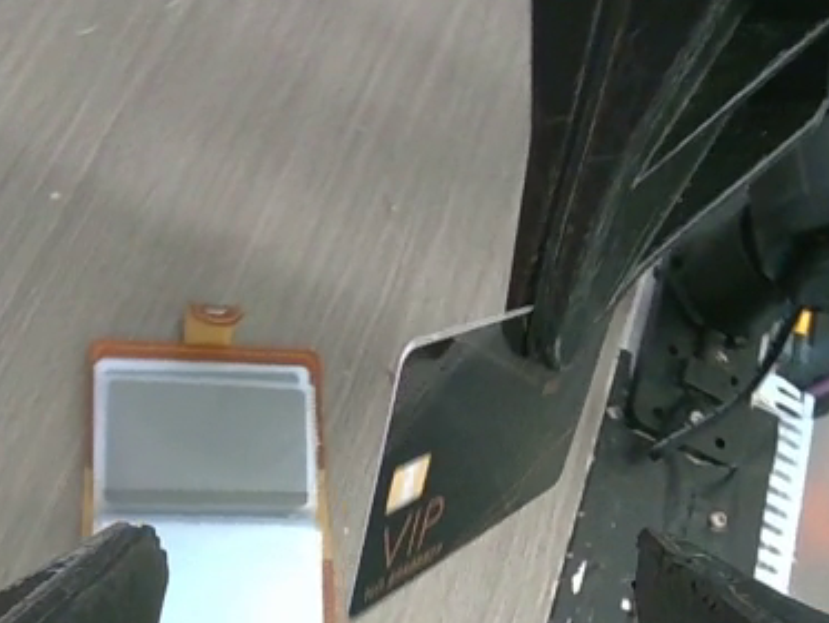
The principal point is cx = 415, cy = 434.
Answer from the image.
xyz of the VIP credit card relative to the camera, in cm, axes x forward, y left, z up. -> (16.9, -1.4, 0.3)
